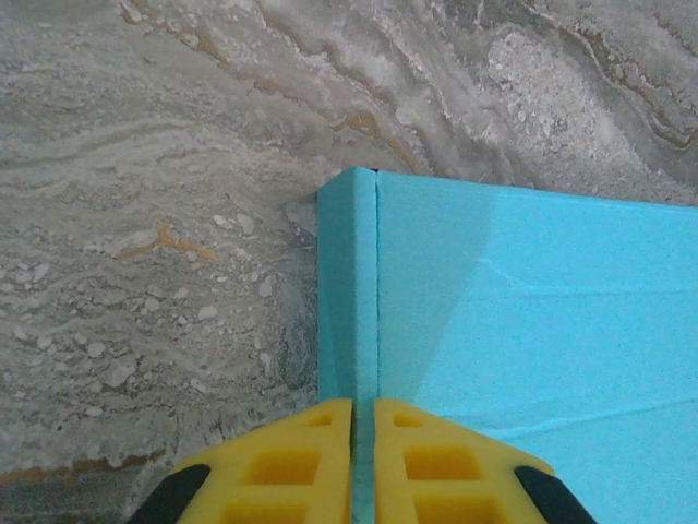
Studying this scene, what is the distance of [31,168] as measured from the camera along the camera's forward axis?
0.090 m

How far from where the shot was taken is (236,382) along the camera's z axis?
4.19 inches

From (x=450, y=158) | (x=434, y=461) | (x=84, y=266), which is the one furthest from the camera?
(x=450, y=158)

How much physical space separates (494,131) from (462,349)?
0.273 ft

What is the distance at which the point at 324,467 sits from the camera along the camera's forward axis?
0.063 metres

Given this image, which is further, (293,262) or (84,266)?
(293,262)

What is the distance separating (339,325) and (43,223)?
68 millimetres

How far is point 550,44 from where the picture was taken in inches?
6.39

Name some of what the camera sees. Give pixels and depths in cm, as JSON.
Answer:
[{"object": "paper box", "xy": [524, 307], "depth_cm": 11.1}]

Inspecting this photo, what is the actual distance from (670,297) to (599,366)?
0.130 feet

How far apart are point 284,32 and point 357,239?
0.065m

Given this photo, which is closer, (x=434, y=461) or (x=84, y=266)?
(x=434, y=461)

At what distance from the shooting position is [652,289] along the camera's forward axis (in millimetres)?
135

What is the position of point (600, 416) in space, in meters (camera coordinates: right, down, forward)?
(0.073, 0.046, 0.126)

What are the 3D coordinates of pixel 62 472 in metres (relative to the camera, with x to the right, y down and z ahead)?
(-0.062, 0.044, 0.090)

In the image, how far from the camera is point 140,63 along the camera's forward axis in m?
0.100

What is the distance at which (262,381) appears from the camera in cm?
10.9

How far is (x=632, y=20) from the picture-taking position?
18.6cm
